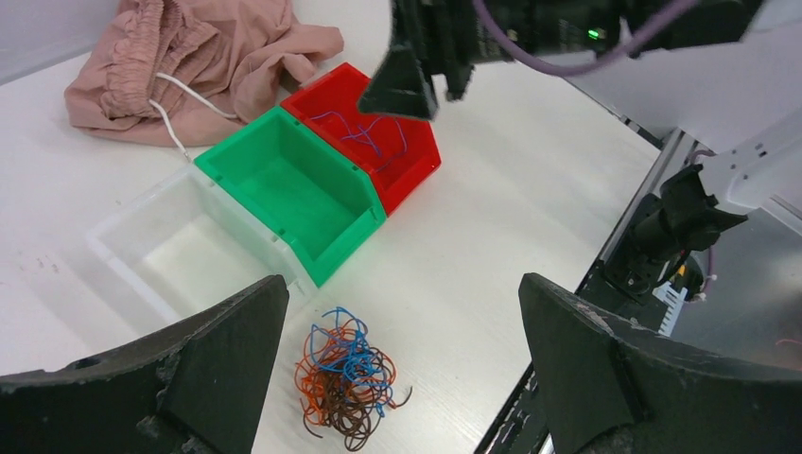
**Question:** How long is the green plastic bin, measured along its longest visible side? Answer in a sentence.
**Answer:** The object referred to as the green plastic bin is roughly 181 mm long.

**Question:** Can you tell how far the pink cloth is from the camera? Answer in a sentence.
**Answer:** Along the camera's viewing axis, the pink cloth is 541 mm out.

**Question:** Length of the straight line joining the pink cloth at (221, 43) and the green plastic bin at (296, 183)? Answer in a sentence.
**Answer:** The distance separating the pink cloth at (221, 43) and the green plastic bin at (296, 183) is roughly 219 mm.

